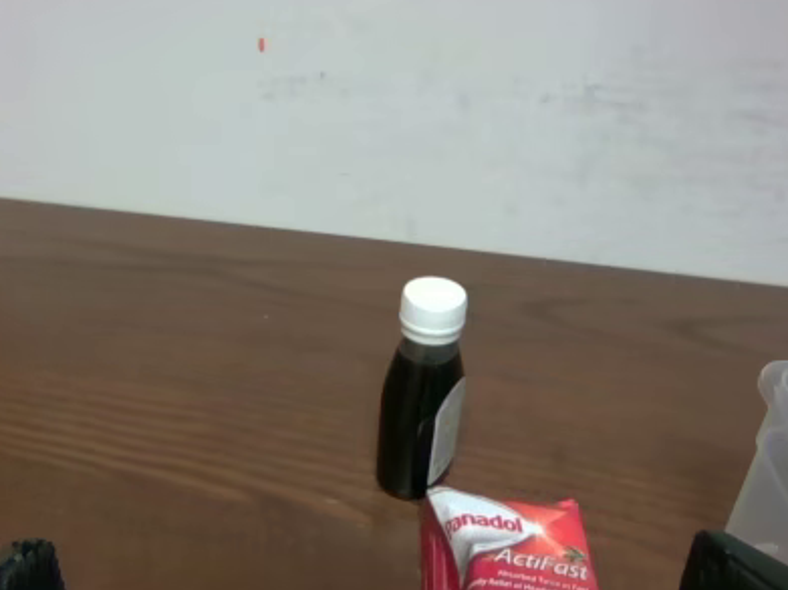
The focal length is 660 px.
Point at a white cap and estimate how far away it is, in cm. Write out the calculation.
Location: (436, 299)
Opposite edges: (429, 342), (437, 278)
Apparent size = √((437 - 429)² + (342 - 278)²) = 64 px
Real size ≈ 3.1 cm
Distance from the camera = focal length × real size / apparent size = 660 × 3.1 / 64 = 32.0 cm
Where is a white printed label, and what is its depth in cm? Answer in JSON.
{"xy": [448, 413], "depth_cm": 32.1}
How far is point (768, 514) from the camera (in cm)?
27.5
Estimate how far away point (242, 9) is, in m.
0.55
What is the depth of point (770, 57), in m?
0.49
